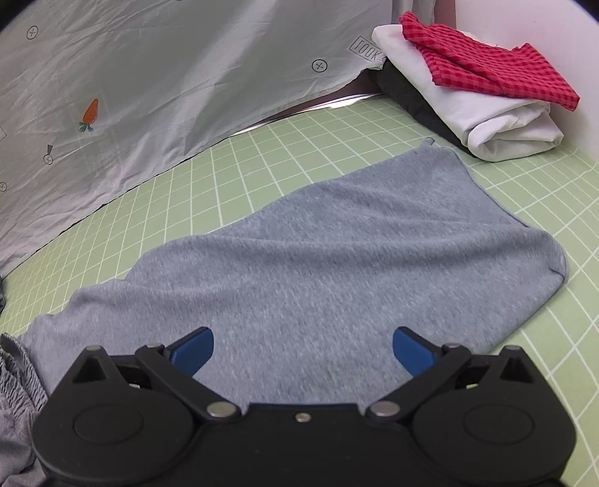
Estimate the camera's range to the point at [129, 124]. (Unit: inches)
~15.9 in.

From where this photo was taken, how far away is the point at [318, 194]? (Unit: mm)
~277 mm.

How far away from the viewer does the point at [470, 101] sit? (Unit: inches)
~10.7 in.

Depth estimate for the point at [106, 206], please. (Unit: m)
~0.436 m.

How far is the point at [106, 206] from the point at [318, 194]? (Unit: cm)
~43.1 cm.

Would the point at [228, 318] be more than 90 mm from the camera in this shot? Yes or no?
Yes.

